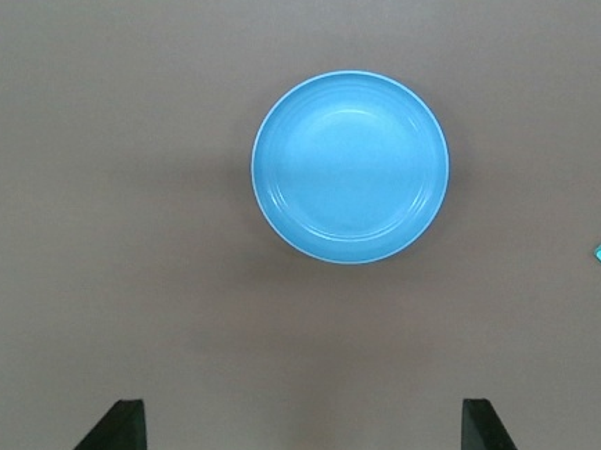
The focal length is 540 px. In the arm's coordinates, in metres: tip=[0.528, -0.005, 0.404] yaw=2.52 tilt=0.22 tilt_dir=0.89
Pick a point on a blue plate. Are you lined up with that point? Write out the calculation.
Blue plate: pixel (349, 154)
Where the gripper would land: (332, 148)
Error right in the image ≈ 0.017 m
Error up in the image ≈ -0.008 m
Image right, in the arm's axes = (cos(yaw), sin(yaw)) = (cos(2.52), sin(2.52)) = (-0.813, 0.582)
Image up, in the arm's axes = (-sin(yaw), cos(yaw)) = (-0.582, -0.813)
Move = error right × image right + error up × image up = 0.017 × (-0.813, 0.582) + (-0.008) × (-0.582, -0.813) = (-0.009, 0.016) m
Target = tip + move = (0.528, -0.005) + (-0.009, 0.016) = (0.519, 0.011) m
Length of the move = √((-0.009)² + 0.016²) = 0.018 m
Lined up (within 0.02 m)? 0.018 < 0.02, so yes
